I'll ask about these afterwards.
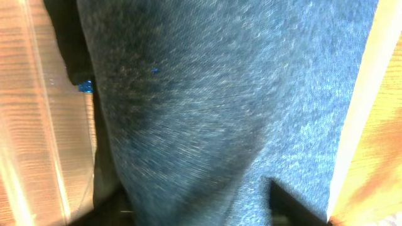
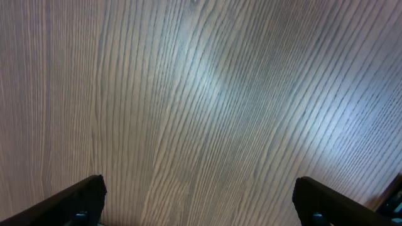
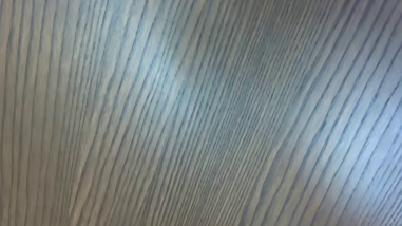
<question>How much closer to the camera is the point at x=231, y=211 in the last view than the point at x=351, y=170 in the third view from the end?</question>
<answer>0.146 m</answer>
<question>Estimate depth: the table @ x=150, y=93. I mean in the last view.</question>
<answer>0.299 m</answer>
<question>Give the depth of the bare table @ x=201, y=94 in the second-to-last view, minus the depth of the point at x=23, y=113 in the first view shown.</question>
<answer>0.092 m</answer>
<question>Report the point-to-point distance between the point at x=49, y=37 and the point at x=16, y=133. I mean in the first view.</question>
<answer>0.108 m</answer>
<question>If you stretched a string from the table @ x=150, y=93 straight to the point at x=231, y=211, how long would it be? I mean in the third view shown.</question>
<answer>0.140 m</answer>
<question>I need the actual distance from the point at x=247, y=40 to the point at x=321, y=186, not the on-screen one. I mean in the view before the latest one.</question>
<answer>0.226 m</answer>
